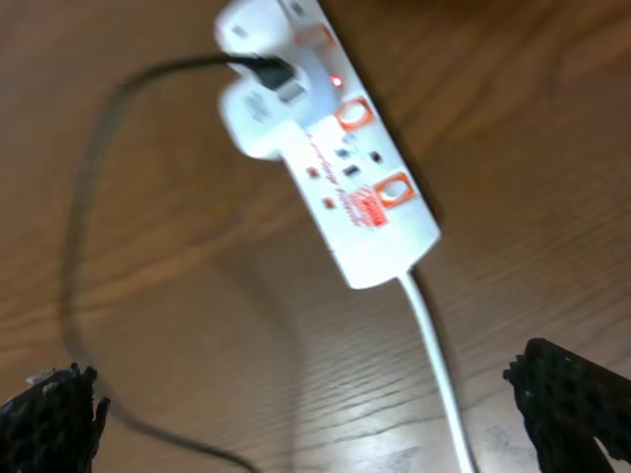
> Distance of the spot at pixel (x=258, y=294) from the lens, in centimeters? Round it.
32 centimeters from the camera.
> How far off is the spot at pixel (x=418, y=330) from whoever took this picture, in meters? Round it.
Around 0.29 meters.
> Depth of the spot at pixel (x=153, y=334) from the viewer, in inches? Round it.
I'd say 14 inches.
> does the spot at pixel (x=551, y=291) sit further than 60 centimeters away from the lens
Nope
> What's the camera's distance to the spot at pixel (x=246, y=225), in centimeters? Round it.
Looks like 32 centimeters.
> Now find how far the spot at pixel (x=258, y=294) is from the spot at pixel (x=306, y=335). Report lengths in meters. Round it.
Looks like 0.05 meters.
